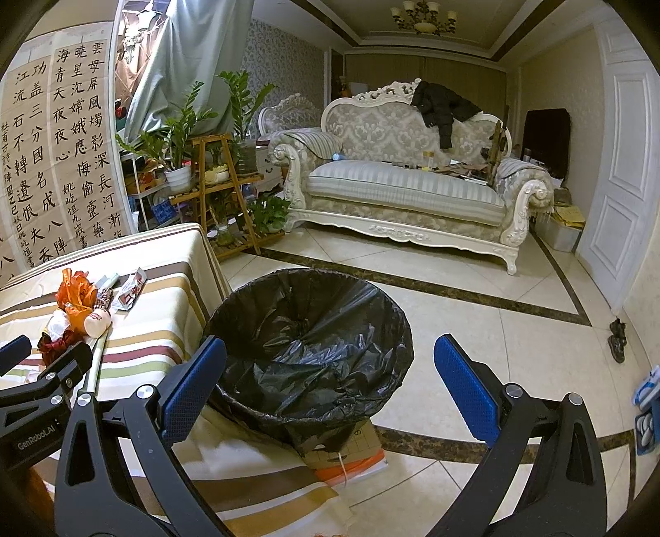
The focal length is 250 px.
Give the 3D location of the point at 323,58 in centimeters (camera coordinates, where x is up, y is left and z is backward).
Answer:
(387.7, 14.5, -357.8)

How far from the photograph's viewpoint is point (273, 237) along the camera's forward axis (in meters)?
1.637

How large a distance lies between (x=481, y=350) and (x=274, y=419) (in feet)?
3.302

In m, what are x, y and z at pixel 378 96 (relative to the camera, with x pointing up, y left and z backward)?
(1.502, -0.411, -1.850)

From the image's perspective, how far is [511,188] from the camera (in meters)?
1.164

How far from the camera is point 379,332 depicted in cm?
34.6

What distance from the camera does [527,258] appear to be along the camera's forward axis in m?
1.523

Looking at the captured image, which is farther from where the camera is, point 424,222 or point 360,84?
point 360,84

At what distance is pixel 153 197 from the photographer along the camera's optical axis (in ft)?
4.043

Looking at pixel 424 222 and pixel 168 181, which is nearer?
pixel 168 181

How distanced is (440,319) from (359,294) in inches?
33.58

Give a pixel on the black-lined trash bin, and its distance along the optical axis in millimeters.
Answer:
[314, 347], 377 millimeters

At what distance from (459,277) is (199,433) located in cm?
146.9

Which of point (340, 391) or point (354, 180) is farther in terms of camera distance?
point (354, 180)

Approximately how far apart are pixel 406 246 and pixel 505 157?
1048 mm

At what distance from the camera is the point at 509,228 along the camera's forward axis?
1247 mm

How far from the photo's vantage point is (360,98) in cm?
190.9

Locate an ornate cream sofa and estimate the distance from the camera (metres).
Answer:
(404, 186), 1.368 metres

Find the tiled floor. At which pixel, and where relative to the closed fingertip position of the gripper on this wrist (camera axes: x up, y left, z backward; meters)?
(474, 326), offset (-0.241, -0.665, -0.895)

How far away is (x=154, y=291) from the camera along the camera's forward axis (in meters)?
0.263
